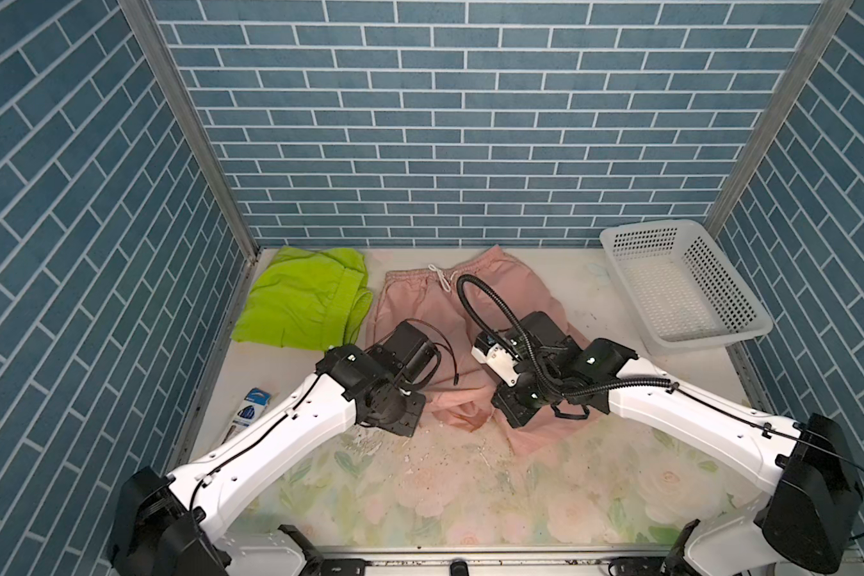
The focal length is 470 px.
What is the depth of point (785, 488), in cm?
41.9
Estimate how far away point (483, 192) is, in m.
1.15
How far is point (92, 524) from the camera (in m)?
0.73
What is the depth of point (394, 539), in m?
0.80
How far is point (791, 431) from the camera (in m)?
0.46
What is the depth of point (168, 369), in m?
0.93
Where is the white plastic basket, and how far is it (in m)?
(688, 294), 1.158 m
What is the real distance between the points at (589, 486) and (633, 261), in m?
0.60
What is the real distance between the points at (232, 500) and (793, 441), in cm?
52.9
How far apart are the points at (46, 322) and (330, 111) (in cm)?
62.2
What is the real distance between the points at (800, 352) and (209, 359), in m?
1.25
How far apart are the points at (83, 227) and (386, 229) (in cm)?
65.7
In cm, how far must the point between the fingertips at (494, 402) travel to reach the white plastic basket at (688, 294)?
64.0
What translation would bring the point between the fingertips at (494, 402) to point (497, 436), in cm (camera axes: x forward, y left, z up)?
9.9, -1.4, -8.9
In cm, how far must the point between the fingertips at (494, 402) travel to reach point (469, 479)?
17.0
